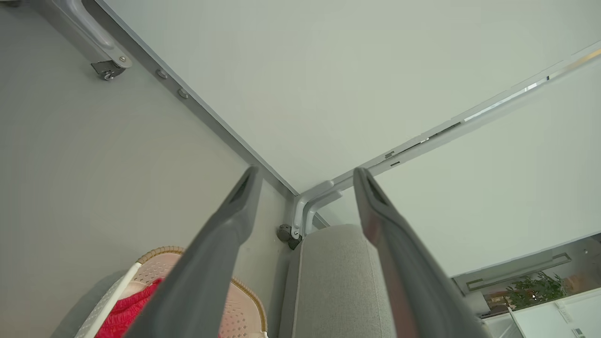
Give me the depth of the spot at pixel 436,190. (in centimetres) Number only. 93.4
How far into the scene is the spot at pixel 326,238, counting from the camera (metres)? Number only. 0.732
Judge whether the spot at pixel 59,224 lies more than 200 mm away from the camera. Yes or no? yes
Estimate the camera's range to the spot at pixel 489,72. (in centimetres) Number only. 65.3
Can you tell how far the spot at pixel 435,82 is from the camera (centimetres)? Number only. 68.3
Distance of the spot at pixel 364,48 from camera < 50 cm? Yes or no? no
